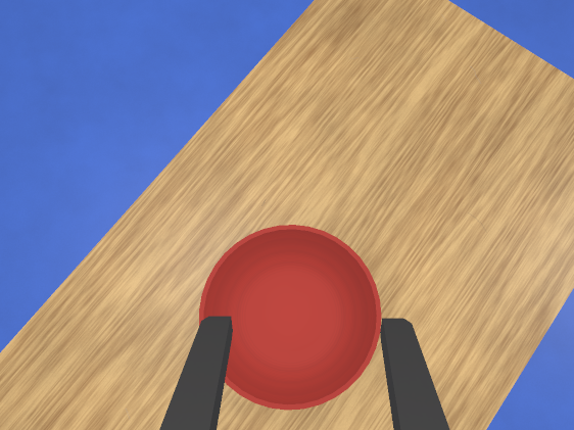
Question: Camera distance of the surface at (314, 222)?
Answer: 34.2 cm.

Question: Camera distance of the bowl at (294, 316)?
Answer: 32.1 cm.

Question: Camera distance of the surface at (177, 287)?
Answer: 33.2 cm.

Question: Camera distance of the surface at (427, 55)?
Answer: 37.4 cm.

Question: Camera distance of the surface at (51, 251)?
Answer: 34.1 cm.

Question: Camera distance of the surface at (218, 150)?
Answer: 35.7 cm.

